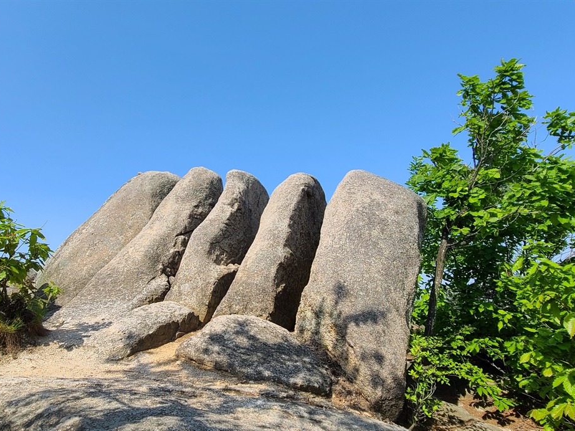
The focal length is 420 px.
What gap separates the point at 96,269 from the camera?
10.5 metres

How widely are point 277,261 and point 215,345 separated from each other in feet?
7.94

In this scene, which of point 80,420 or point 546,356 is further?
point 546,356

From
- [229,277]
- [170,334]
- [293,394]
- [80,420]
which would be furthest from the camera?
[229,277]

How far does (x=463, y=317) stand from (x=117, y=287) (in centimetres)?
740

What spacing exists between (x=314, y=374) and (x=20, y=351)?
4.64 metres

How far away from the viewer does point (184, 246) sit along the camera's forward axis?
10357 millimetres

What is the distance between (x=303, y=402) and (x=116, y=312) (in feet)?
15.2

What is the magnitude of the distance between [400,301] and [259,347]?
261cm

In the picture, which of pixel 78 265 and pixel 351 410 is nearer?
pixel 351 410

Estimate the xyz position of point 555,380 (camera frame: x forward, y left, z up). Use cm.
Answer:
(565, -336, -208)

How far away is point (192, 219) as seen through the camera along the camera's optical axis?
1088 cm

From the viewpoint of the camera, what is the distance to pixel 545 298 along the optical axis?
18.7ft

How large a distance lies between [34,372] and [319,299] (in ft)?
14.9

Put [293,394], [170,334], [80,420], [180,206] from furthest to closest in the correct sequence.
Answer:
1. [180,206]
2. [170,334]
3. [293,394]
4. [80,420]

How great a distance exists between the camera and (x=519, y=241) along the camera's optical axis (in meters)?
9.28

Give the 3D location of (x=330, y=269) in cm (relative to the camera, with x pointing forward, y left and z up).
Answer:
(775, -76, -97)

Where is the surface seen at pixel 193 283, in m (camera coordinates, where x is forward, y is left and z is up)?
(8.78, 1.99, -1.43)

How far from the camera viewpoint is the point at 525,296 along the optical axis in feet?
23.6

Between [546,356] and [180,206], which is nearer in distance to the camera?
[546,356]

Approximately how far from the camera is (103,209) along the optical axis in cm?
1247

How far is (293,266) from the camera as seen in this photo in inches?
346

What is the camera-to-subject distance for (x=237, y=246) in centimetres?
1006
